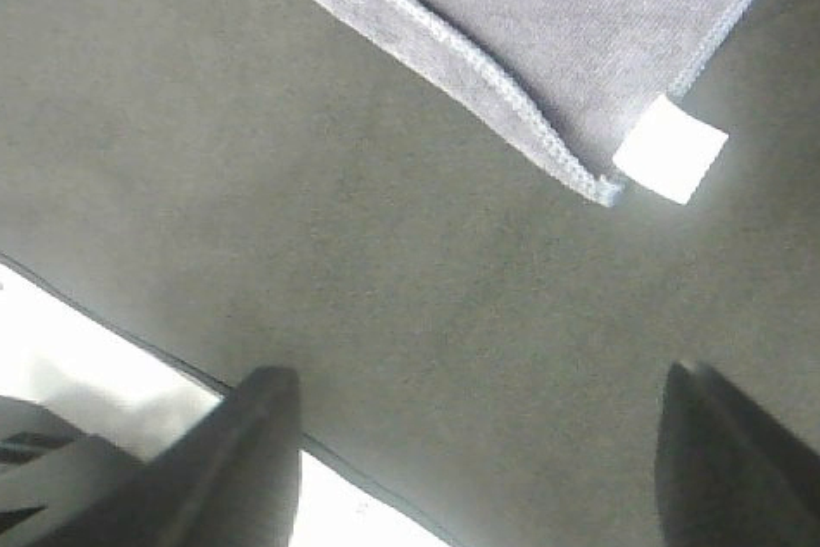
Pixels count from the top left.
Cam view up-or-down from the gripper axis for the hem at 463,59: Up
the tag at 670,150 left or right of hand: Right
the hem at 463,59 z distance from camera: 27.3 cm
the tag at 670,150 forward separation from the jaw tips along the approach axis: 15.3 cm
